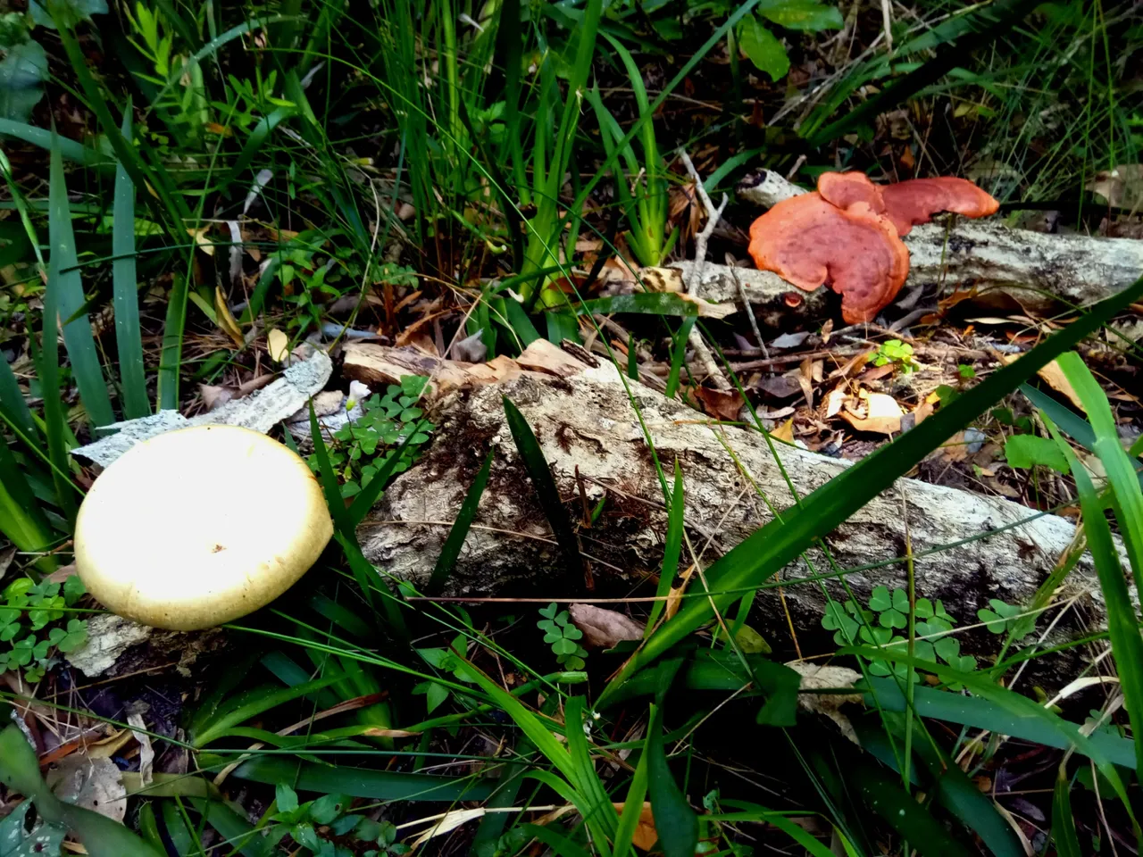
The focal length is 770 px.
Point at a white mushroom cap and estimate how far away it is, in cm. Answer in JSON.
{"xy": [199, 528], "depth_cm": 29.7}
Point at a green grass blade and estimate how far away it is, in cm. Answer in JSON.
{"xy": [127, 293], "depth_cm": 40.5}
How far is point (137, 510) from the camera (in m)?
0.30
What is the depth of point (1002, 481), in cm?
39.9
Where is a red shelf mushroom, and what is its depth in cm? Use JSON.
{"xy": [832, 252], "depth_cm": 49.3}
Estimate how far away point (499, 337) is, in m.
0.45
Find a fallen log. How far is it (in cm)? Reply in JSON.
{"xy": [636, 506], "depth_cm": 33.0}
